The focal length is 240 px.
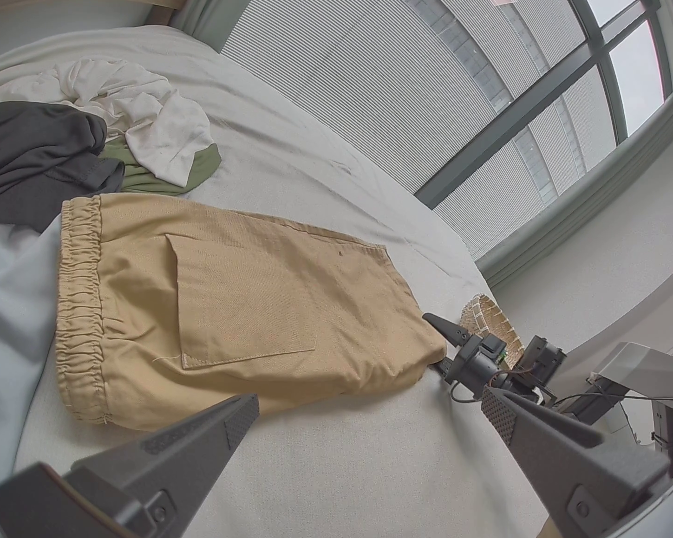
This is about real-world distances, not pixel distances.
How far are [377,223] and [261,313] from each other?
43.4 cm

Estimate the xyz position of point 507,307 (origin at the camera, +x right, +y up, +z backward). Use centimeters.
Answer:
(138.4, -31.7, -165.1)

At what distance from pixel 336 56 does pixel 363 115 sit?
31.2cm

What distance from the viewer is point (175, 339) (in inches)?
5.49

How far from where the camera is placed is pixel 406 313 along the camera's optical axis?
39.8cm

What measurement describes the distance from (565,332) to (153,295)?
213.3 cm

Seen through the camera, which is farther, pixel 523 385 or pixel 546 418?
pixel 523 385

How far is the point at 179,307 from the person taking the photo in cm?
14.2

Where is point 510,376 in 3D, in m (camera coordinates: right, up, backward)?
(0.237, -0.150, -0.262)

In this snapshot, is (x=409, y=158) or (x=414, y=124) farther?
(x=409, y=158)

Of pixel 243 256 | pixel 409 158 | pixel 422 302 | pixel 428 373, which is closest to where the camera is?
pixel 243 256

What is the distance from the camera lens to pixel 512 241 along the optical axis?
4.776ft

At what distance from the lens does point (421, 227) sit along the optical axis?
86.6 cm

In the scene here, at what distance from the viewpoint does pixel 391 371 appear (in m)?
0.245

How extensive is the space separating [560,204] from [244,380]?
1.999 meters

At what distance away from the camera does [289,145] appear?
519mm

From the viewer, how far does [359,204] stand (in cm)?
57.2

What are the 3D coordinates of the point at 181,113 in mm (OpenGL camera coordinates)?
(-223, 218, -274)

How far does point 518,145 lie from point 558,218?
672 mm

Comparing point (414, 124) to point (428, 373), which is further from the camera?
point (414, 124)

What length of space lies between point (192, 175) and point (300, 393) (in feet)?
0.958

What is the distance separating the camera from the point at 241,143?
407 millimetres

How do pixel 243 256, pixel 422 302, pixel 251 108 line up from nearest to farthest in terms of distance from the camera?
pixel 243 256
pixel 422 302
pixel 251 108
